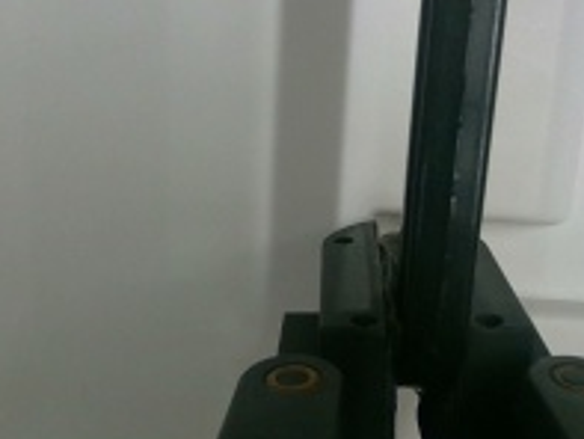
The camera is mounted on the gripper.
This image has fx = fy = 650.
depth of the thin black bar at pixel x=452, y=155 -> It's roughly 7.7 cm from the lens.
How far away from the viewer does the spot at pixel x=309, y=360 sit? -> Looks like 7.6 cm.
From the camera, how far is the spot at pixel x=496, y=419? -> Somewhere near 7.8 cm.
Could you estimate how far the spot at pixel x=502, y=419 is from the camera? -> Maybe 7.8 cm.
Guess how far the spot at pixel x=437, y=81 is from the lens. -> I'd say 7.6 cm.
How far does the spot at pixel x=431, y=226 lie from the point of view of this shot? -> Maybe 7.9 cm.
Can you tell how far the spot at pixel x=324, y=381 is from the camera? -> Roughly 7.3 cm.
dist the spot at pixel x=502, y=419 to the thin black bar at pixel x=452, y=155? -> Estimated: 3.4 cm.
